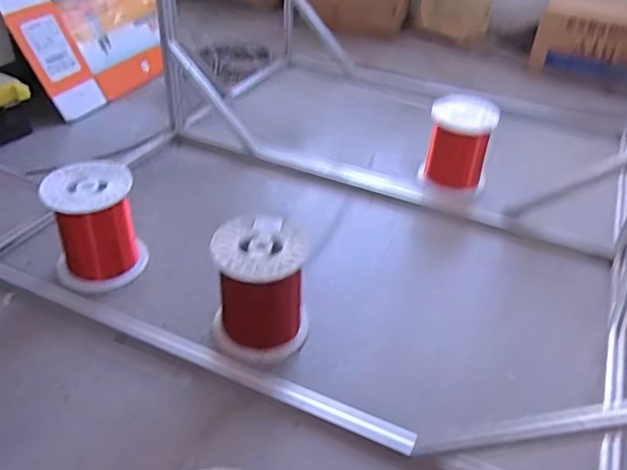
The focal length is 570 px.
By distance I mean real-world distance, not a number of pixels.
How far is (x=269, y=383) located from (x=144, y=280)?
17.04 inches

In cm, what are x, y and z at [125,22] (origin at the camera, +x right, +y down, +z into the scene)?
(-73.3, -83.0, 224.2)

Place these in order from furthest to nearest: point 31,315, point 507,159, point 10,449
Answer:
point 507,159
point 31,315
point 10,449

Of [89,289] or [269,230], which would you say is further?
[89,289]

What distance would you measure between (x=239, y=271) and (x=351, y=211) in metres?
0.618

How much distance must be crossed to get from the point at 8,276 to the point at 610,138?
7.799 ft

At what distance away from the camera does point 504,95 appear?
8.910 ft

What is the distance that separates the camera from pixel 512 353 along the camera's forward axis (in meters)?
1.343

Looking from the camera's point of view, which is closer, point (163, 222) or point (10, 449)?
point (10, 449)

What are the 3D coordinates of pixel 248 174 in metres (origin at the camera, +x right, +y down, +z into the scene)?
(-0.206, -0.194, 1.828)

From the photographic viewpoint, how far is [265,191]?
1769 millimetres

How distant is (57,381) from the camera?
1.126 m

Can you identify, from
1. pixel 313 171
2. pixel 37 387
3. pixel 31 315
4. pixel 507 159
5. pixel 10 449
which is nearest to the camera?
pixel 10 449

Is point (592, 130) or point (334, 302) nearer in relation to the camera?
point (334, 302)

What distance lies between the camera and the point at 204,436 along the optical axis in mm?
1037

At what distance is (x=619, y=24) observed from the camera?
7.514 feet

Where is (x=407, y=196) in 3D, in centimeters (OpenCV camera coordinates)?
(28.8, -11.7, 175.0)

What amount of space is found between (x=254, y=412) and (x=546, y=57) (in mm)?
2180

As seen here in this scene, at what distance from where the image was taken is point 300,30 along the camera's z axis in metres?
2.400

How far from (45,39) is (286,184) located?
38.08 inches

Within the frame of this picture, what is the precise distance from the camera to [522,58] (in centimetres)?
261.6

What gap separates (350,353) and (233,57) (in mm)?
1594

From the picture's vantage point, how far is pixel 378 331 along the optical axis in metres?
1.364
